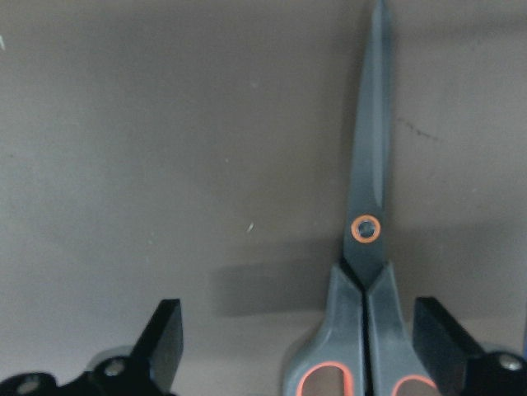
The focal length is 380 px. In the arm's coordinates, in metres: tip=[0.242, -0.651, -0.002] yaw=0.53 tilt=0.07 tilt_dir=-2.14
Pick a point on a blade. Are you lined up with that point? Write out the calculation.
Blade: pixel (365, 256)
Going straight down, the gripper lands at: (295, 335)
Offset right in the picture ≈ 0.026 m
Offset up in the picture ≈ 0.037 m
Picture right, in the arm's axes = (cos(yaw), sin(yaw)) = (cos(0.53), sin(0.53)) = (0.863, 0.506)
Picture up, in the arm's axes = (-sin(yaw), cos(yaw)) = (-0.506, 0.863)
Move = offset right × picture right + offset up × picture up = 0.026 × (0.863, 0.506) + 0.037 × (-0.506, 0.863) = (0.004, 0.045) m
Goal = tip + move = (0.242, -0.651) + (0.004, 0.045) = (0.246, -0.606) m
Distance to move = √(0.004² + 0.045²) = 0.045 m
Lined up (within 0.02 m)? 0.045 ≥ 0.02, so no
